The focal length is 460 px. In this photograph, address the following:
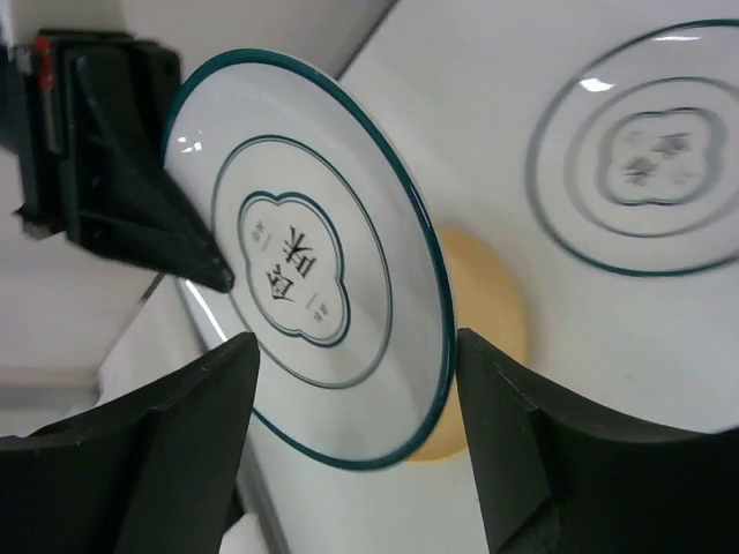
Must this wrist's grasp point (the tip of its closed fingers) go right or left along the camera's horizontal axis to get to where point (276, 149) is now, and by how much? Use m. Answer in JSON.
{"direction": "left", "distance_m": 0.032}

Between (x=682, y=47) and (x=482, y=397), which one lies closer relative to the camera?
(x=482, y=397)

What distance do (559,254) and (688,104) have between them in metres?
0.129

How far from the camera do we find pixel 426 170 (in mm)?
444

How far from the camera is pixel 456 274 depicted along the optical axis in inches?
15.40

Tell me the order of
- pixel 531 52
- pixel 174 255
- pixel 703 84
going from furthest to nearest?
pixel 531 52, pixel 703 84, pixel 174 255

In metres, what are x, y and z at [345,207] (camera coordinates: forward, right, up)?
(0.165, -0.009, 0.026)

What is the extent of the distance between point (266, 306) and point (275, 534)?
35.9 cm

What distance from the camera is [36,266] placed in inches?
24.58

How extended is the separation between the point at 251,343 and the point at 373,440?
0.082 meters

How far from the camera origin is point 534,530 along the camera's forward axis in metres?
0.078

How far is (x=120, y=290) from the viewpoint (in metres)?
0.726

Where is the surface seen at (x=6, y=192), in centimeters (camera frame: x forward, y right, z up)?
(53.8, -43.6, 10.5)

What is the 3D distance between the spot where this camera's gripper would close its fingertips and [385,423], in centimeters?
5.5

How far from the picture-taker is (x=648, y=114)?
32.1 cm

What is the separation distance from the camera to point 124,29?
0.720 feet

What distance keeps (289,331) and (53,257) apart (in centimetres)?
57.6

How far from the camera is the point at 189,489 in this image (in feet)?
0.307

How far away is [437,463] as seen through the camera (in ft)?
1.231

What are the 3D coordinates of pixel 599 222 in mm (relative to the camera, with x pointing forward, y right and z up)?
(328, 165, 42)

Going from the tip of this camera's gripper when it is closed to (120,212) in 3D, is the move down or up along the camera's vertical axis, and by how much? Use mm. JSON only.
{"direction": "up", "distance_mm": 53}

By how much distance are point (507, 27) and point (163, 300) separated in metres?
0.601

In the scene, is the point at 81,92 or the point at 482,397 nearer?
the point at 482,397

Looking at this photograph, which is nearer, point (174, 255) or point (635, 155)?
point (174, 255)

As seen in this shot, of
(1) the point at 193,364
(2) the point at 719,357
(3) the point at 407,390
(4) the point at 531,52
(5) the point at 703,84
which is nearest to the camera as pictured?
(1) the point at 193,364

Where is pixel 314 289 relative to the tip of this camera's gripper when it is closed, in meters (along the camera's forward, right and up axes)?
(0.049, -0.020, 0.015)

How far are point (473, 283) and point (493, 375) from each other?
28.1 cm
